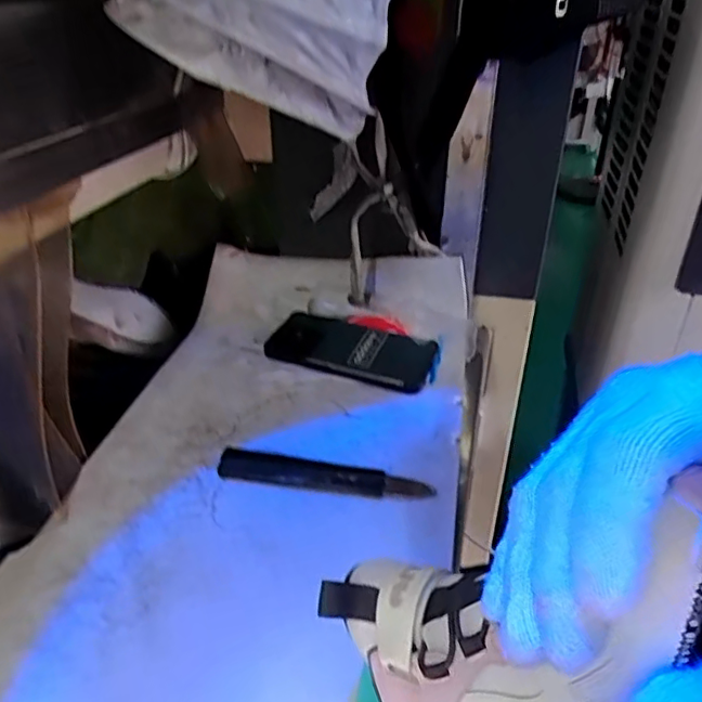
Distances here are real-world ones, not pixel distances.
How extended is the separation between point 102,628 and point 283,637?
112 mm

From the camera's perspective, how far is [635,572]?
176mm

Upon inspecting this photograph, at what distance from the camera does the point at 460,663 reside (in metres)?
0.248

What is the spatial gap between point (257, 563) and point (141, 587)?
0.077m

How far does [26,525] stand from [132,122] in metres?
0.327

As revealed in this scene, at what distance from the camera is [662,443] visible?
192 mm

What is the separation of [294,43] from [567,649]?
1.297ft

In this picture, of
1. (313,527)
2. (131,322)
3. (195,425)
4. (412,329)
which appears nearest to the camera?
(313,527)

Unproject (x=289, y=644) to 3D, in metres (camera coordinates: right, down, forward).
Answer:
(-0.038, 0.180, 0.382)

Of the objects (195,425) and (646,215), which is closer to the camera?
(195,425)

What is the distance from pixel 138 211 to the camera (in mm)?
728

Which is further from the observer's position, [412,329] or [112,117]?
[412,329]

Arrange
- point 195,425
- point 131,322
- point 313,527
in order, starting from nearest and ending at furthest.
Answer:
1. point 313,527
2. point 195,425
3. point 131,322

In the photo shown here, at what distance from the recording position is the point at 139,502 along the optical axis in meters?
0.471

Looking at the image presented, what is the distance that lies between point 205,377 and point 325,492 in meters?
0.189

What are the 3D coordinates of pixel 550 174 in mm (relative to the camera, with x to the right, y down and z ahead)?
(249, -219, 774)

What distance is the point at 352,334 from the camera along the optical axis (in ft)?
2.135

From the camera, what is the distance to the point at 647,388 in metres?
0.224

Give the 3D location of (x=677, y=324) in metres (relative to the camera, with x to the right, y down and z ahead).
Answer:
(0.386, -0.031, 0.735)

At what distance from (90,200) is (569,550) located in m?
0.412

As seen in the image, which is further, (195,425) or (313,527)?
(195,425)

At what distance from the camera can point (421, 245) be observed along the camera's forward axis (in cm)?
63.3

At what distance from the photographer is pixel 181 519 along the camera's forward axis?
461 mm
